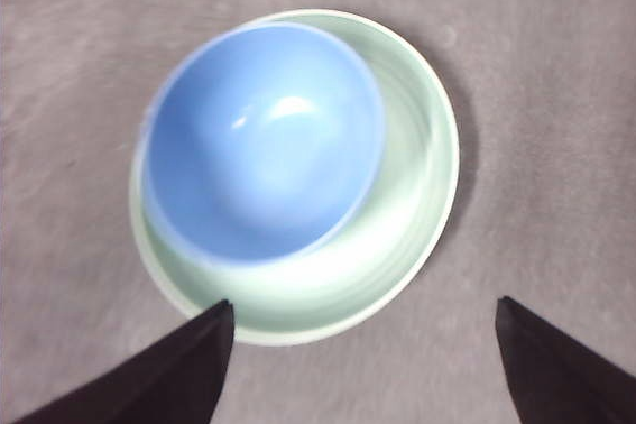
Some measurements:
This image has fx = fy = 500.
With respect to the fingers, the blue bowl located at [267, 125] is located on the left.
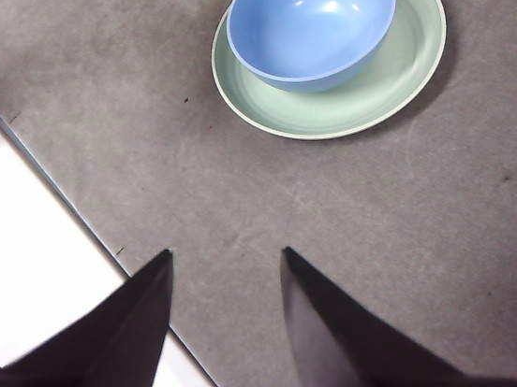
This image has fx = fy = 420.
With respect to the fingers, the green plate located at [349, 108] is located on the right.
